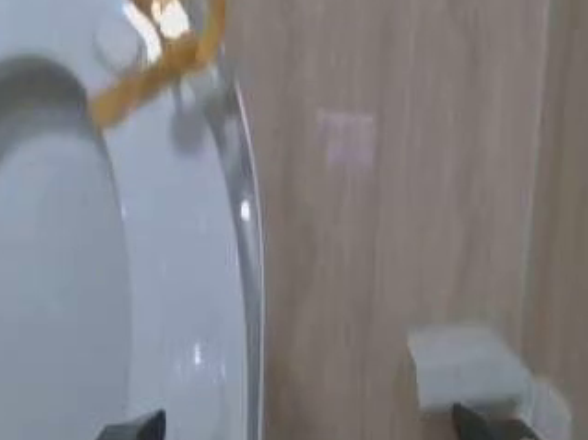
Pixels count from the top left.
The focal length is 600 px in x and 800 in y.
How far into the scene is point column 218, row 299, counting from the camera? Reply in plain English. Around 0.397 meters.
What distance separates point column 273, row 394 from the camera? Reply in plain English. Looks like 0.760 meters.
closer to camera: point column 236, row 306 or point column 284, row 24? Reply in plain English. Pretty sure it's point column 236, row 306.
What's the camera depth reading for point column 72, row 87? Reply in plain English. I'd say 0.464 meters.
